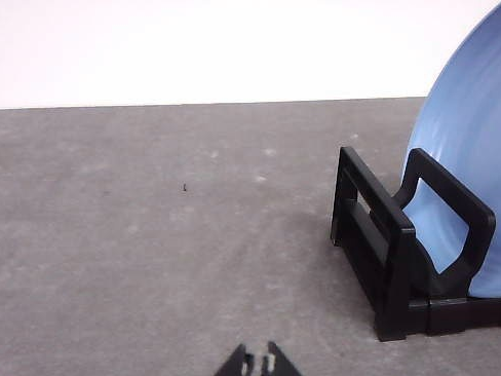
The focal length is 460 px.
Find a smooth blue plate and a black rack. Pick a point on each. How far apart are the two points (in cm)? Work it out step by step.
Smooth blue plate: at (495, 117), depth ≈ 32.8 cm
Black rack: at (413, 298), depth ≈ 28.2 cm
Difference across the image ≈ 14.1 cm
Depth difference = 32.8 - 28.2 = 4.6 cm
Straight-line distance = √(difference across the image² + depth difference²) = √(14.1² + 4.6²) = 14.8 cm
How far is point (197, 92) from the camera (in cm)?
69.5
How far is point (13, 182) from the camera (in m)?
0.48
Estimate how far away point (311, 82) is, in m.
0.70
